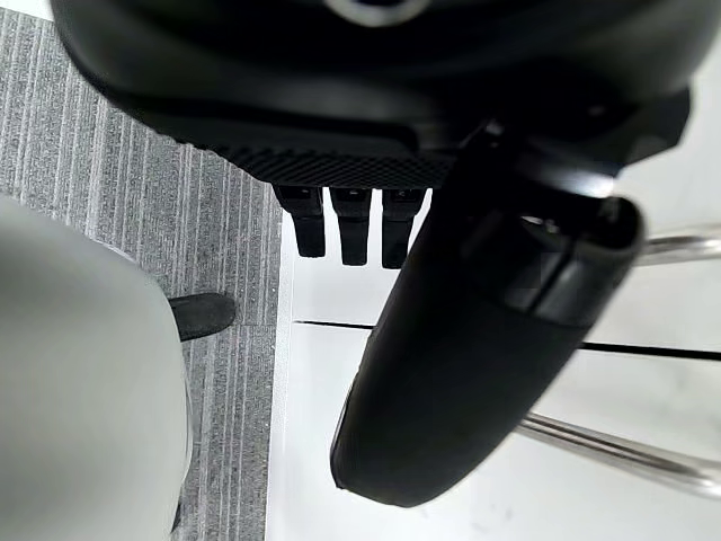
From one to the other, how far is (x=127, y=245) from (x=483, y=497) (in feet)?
1.89

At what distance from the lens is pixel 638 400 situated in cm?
11.9

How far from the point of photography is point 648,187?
0.12 m

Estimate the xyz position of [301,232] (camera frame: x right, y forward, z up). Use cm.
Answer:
(-3.3, 14.4, 2.3)

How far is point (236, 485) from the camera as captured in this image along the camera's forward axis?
0.56 meters

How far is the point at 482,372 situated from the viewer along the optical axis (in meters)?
0.05

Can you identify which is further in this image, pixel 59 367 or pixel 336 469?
pixel 59 367

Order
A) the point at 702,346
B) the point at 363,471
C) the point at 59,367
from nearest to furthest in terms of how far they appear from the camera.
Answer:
the point at 363,471, the point at 702,346, the point at 59,367

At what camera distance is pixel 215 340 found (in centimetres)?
56.0

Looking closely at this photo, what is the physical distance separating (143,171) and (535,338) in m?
0.64

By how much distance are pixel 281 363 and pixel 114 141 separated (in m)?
0.43

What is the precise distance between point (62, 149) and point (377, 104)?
2.147 ft

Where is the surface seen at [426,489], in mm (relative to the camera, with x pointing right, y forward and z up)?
(11, 74, -44)

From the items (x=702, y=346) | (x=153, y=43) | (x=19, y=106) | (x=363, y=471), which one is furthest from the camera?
(x=19, y=106)

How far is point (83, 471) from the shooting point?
0.502ft

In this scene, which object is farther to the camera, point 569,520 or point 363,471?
point 569,520

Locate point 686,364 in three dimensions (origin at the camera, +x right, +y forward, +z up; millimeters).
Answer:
(100, 109, -25)

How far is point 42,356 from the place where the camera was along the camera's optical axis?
15.7cm

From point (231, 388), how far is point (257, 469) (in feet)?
0.49

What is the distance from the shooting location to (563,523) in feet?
0.46

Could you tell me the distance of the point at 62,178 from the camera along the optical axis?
1.566ft

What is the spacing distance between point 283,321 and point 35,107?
18.38 inches

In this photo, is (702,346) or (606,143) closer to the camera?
(606,143)
